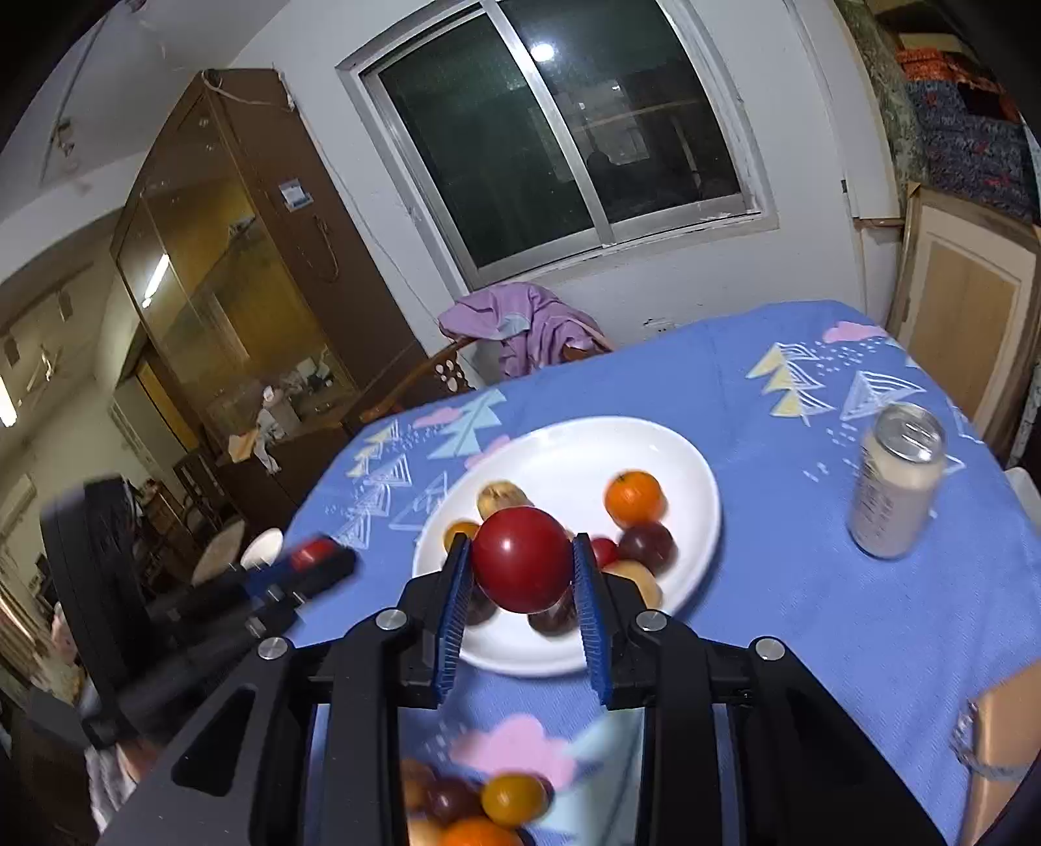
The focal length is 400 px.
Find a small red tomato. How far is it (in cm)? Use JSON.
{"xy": [522, 550], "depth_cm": 11.1}
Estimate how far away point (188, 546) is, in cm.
163.9
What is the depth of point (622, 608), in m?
0.08
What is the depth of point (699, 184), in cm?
105.4
